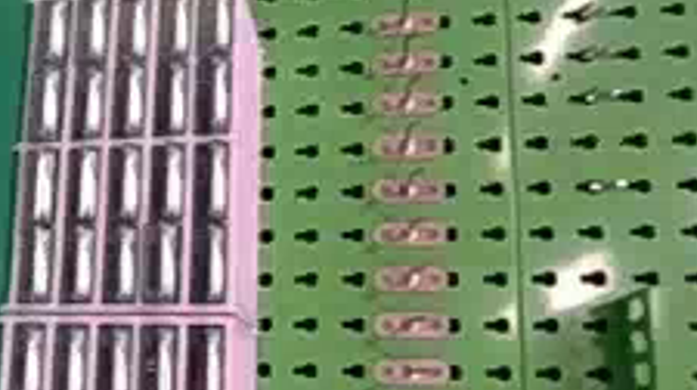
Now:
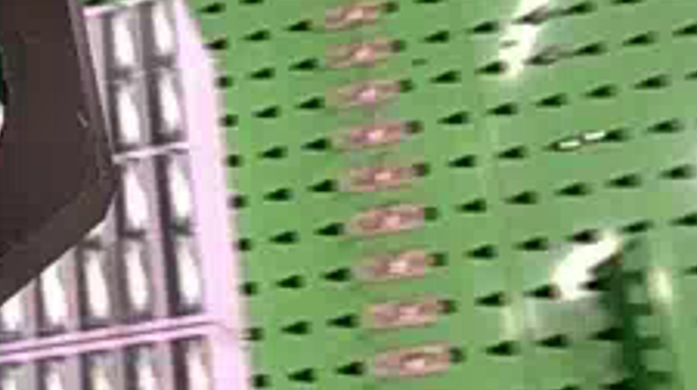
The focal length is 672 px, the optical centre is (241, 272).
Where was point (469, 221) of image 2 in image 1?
[487, 247]
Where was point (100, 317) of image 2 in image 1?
[125, 293]
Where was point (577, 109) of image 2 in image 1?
[610, 154]
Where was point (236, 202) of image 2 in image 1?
[266, 193]
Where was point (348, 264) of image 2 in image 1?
[366, 270]
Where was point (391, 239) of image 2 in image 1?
[412, 253]
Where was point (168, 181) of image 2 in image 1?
[209, 172]
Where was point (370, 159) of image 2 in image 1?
[402, 171]
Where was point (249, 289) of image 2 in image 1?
[266, 280]
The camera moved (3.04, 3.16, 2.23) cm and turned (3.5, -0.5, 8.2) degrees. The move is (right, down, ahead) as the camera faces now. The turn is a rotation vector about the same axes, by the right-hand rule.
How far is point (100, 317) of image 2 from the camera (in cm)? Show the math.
Match in image 1: (125, 293)
Lens distortion: small
With the camera's turn undone = (125, 293) rotated by (-3.5, 0.5, -8.2) degrees = (138, 350)
Shift in x = 138 - 100 = 38 px
Pixels from centre = 138 - 241 = -103 px
Depth = (focal length × move right - pixels from centre × move ahead) / shift = (672 × 3.04 - (-103) × 2.23) / 38 = (2042.88 - (-229.69)) / 38 = 2272.57 / 38 = 59.8 cm
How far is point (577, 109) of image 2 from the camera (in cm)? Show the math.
Match in image 1: (610, 154)
Lens distortion: small
With the camera's turn undone = (610, 154) rotated by (-3.5, 0.5, -8.2) degrees = (596, 144)
Shift in y = 144 - 109 = 35 px
Pixels from centre = 144 - 272 = -128 px
Depth = (focal length × move down - pixels from centre × move ahead) / shift = (672 × 3.16 - (-128) × 2.23) / 35 = (2123.52 - (-285.44)) / 35 = 2408.96 / 35 = 68.8 cm
